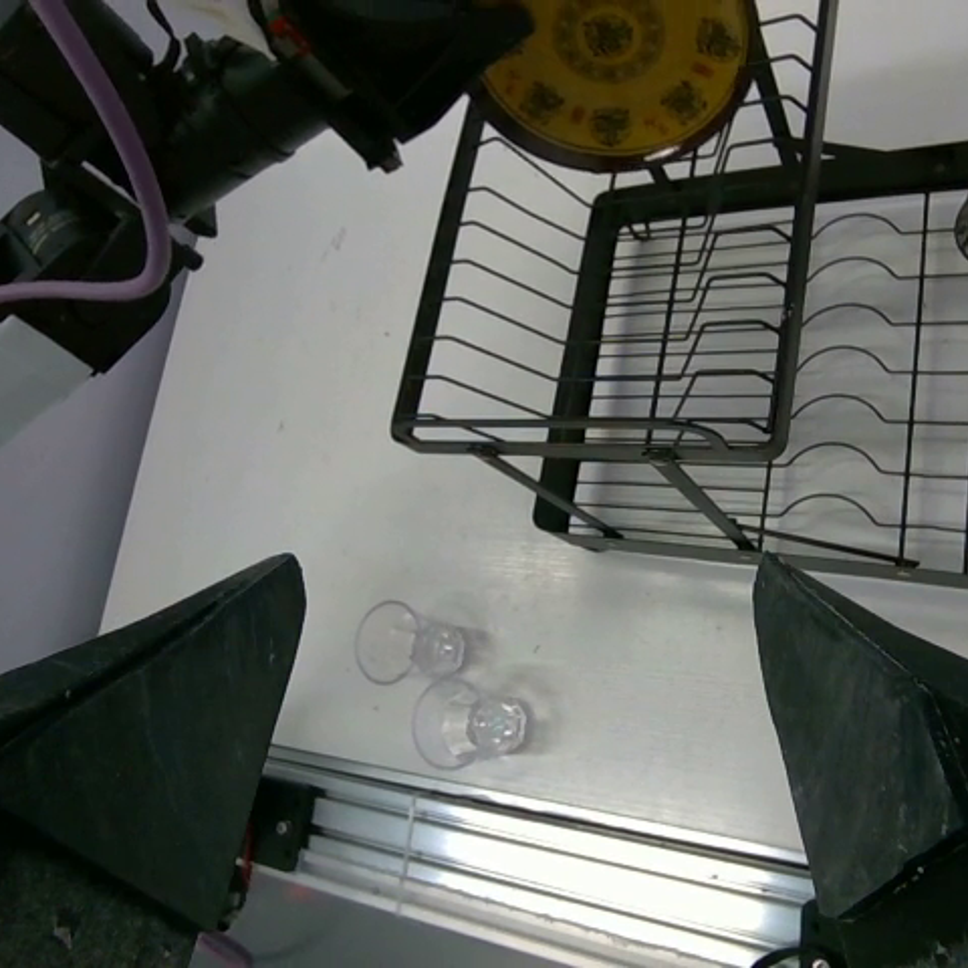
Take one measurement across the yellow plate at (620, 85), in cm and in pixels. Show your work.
Actual size ≈ 13.8 cm
Edge pixels: (485, 85), (749, 85)
Apparent size = 749 − 485 = 264 px
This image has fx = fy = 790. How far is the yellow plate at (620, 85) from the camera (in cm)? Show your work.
Distance from the camera = focal length × actual size ÷ apparent size = 790 × 13.8 ÷ 264 = 41.3 cm
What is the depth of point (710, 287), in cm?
62.4
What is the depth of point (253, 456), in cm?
83.7
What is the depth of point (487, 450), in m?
0.398
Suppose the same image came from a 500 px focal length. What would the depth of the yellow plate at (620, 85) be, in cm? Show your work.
Distance from the camera = focal length × actual size ÷ apparent size = 500 × 13.8 ÷ 264 = 26.1 cm
